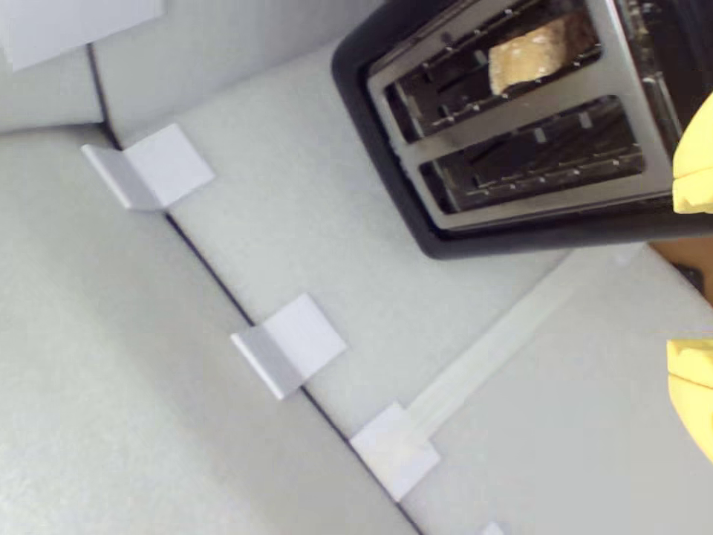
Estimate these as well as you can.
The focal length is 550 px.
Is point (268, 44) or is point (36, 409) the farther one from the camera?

point (268, 44)

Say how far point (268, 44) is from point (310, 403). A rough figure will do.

17in

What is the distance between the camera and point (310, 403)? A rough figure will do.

22in

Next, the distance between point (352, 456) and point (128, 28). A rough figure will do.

18in

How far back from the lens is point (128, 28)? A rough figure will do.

21in

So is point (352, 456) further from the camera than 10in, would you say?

yes

